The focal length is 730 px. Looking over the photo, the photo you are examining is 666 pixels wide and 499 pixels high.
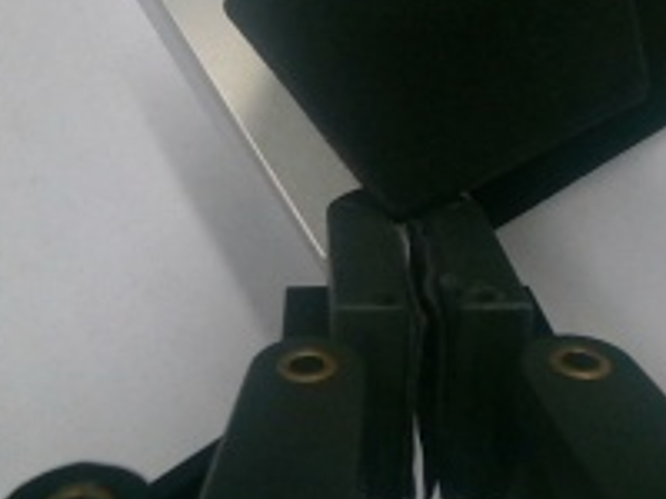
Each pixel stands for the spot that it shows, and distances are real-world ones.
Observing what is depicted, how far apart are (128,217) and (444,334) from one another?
2.95 inches

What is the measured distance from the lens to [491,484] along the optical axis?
8.0 cm

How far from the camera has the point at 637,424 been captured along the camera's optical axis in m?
0.063

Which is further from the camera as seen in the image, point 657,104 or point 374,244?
point 657,104

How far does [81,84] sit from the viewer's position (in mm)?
140

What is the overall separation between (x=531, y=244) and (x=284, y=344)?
0.236ft

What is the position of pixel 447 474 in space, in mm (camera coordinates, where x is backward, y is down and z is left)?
(-80, 24, -12)

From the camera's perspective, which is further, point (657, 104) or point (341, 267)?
point (657, 104)

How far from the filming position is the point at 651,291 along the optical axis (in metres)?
0.132

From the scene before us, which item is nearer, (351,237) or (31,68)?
(351,237)

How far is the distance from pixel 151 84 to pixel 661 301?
104mm

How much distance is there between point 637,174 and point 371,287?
8.2 centimetres

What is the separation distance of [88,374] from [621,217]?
100mm

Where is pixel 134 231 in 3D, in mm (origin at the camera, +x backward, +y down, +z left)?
(-131, -3, 36)

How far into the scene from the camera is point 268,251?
0.131 meters

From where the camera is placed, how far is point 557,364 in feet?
0.234

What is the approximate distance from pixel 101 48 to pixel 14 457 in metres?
0.078

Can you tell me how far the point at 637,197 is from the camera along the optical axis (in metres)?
0.137

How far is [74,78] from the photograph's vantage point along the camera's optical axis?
0.140 m

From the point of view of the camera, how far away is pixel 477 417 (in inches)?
3.07

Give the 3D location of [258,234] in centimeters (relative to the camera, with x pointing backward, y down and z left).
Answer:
(-13.2, -0.3, 1.4)
